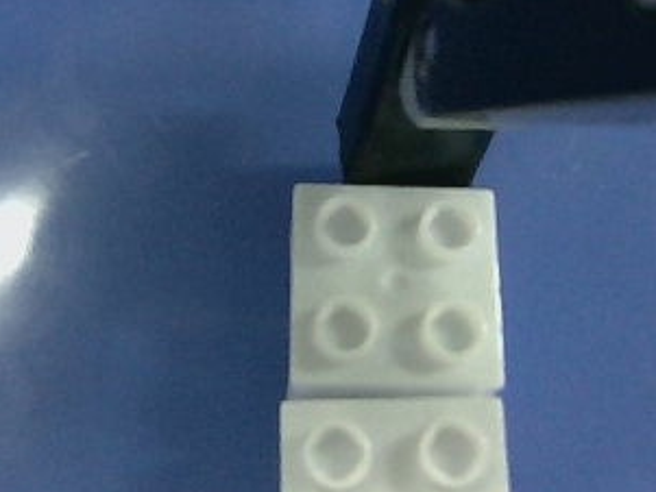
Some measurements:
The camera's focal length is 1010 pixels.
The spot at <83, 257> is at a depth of 175 millimetres.
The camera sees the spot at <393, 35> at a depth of 126 millimetres.
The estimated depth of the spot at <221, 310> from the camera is 174 millimetres.
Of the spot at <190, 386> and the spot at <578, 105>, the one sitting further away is the spot at <190, 386>.
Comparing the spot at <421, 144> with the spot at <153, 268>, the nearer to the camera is the spot at <421, 144>.
